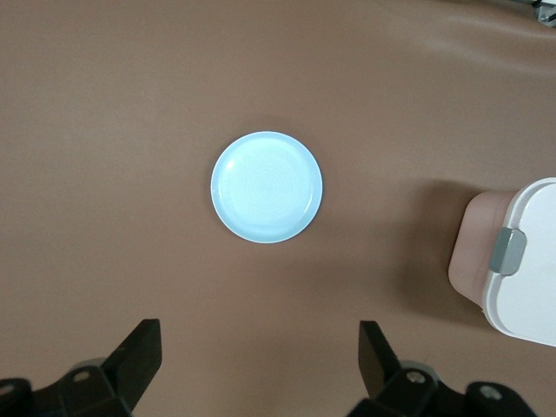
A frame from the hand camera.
I'd like the distance from the camera to pixel 426,345.
Options: 45.6 centimetres | 90.3 centimetres | 64.2 centimetres
64.2 centimetres
I'd like the distance from the camera to pixel 324,174.
Options: 58.9 centimetres | 12.4 centimetres | 5.7 centimetres | 27.0 centimetres
58.9 centimetres
I'd like the distance from the camera to pixel 393,198.
Options: 110.3 centimetres | 60.6 centimetres
60.6 centimetres
I'd like the distance from the camera to pixel 225,304.
Options: 254.2 centimetres | 122.9 centimetres | 525.7 centimetres | 59.4 centimetres
59.4 centimetres
I'd like the distance from the camera to pixel 294,75.
Options: 110.2 centimetres | 15.0 centimetres | 56.7 centimetres | 29.1 centimetres
56.7 centimetres
I'd like the distance from the camera to pixel 322,123.
Options: 58.0 centimetres | 90.5 centimetres
58.0 centimetres
At what distance from the camera does pixel 91,114 appear?
Options: 37.7 centimetres | 54.0 centimetres
54.0 centimetres
